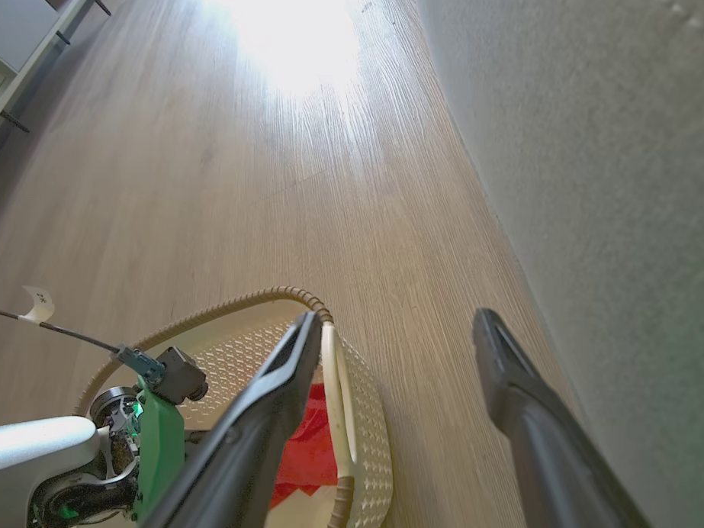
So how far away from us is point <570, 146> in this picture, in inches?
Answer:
4.8 in.
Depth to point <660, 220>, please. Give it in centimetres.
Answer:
8.8 cm.
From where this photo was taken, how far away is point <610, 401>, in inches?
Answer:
6.1 in.
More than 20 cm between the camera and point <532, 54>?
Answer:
No.
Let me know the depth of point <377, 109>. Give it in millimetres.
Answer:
673 mm.
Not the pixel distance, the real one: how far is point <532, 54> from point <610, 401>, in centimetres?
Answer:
15.0 cm.
